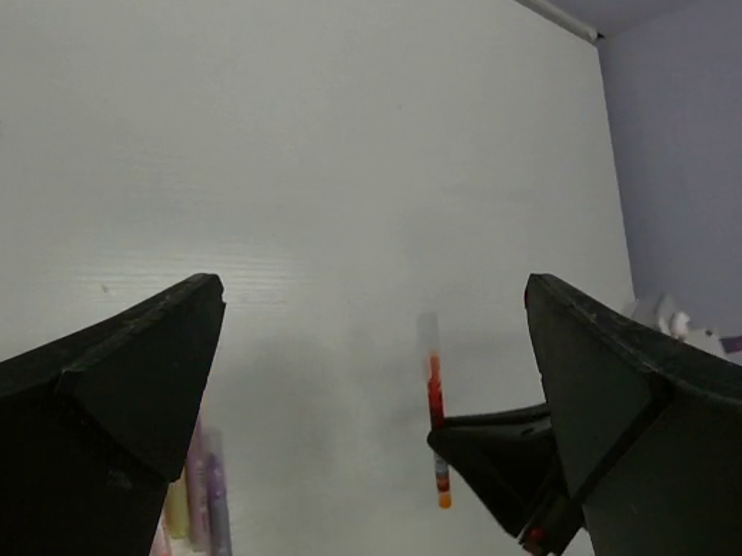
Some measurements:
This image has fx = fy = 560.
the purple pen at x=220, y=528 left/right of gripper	Left
